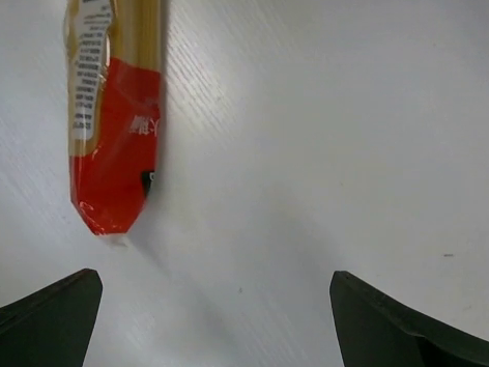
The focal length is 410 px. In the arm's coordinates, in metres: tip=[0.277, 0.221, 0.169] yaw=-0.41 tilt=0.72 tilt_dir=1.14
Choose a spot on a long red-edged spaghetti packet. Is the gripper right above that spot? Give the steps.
Long red-edged spaghetti packet: at (113, 16)
Where the gripper would land: (219, 221)
Error right in the image ≈ -0.059 m
Error up in the image ≈ 0.123 m
Image right, in the arm's axes = (cos(yaw), sin(yaw)) = (cos(-0.41), sin(-0.41)) = (0.917, -0.399)
Image up, in the arm's axes = (-sin(yaw), cos(yaw)) = (0.399, 0.917)
Move = error right * image right + error up * image up = -0.059 * (0.917, -0.399) + 0.123 * (0.399, 0.917) = (-0.005, 0.136) m
New position = tip + move = (0.277, 0.221) + (-0.005, 0.136) = (0.272, 0.357) m
Distance to move = sqrt((-0.005)^2 + 0.136^2) = 0.136 m
Lined up (within 0.02 m)? 0.136 >= 0.02, so no
